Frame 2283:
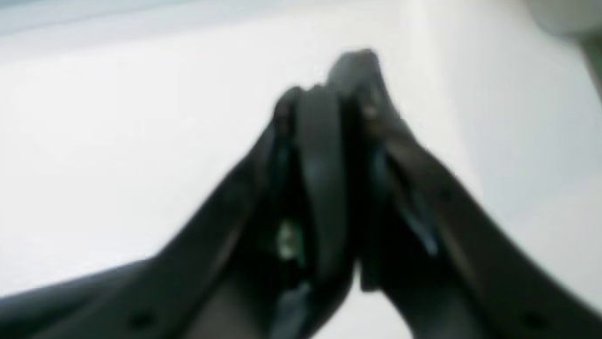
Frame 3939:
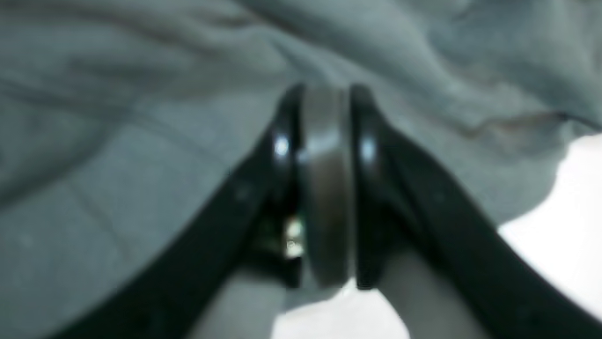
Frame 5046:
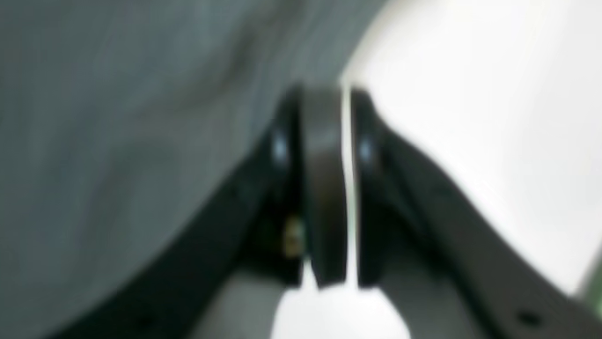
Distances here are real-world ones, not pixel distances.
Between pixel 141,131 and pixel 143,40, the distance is 3.5 cm.
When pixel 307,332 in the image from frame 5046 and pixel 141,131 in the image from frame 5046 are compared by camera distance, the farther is pixel 307,332 in the image from frame 5046.
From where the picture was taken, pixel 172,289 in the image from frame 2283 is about 6.6 cm away.
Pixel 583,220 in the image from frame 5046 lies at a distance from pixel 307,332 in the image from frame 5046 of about 15.4 cm.
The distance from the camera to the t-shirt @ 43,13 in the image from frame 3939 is 14.1 cm.
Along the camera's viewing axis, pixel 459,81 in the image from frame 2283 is 43.1 cm out.
